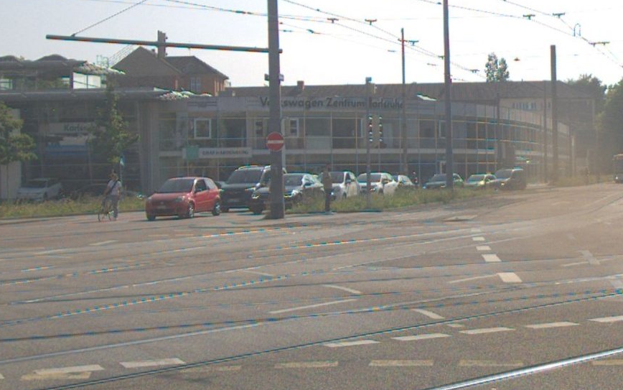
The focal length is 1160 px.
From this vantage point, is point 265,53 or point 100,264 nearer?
point 100,264

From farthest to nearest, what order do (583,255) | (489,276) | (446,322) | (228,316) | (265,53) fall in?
(265,53), (583,255), (489,276), (228,316), (446,322)

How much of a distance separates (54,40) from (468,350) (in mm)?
33585

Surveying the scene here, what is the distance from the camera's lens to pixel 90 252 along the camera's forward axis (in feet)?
81.9

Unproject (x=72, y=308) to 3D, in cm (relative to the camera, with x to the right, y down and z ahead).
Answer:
(-271, 123, 1367)

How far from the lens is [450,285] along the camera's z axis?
1502 cm

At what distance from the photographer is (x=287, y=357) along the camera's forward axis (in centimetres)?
961

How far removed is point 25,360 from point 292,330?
2.45 m

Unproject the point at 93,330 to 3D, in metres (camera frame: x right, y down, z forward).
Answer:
(-2.12, 1.26, 11.76)

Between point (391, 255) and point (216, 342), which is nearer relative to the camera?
point (216, 342)

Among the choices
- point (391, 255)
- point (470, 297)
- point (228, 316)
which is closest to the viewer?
point (228, 316)

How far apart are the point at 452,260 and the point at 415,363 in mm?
10506

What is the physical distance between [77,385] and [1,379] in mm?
732

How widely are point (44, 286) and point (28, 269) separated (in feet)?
11.8

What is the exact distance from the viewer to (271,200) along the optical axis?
1747 inches

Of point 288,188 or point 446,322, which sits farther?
point 288,188

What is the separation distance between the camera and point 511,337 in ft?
33.3

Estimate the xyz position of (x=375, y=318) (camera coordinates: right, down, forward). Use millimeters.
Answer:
(662, 1205, 11944)

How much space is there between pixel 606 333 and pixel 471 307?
243 cm

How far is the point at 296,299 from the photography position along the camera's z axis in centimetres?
1408

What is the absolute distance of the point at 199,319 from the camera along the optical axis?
40.3 ft

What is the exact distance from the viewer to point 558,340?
31.8ft

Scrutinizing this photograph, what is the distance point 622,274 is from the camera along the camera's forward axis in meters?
16.0
